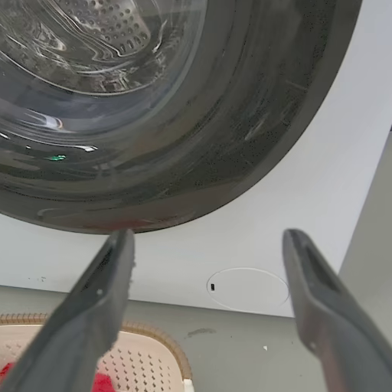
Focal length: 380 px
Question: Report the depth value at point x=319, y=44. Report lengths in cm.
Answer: 24 centimetres.

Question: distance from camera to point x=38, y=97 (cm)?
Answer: 39 centimetres.

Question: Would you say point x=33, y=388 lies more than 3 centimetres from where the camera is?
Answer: Yes.

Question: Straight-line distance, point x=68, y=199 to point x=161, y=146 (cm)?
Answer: 13 centimetres.

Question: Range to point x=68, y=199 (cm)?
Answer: 40 centimetres.

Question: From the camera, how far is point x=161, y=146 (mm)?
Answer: 350 millimetres.

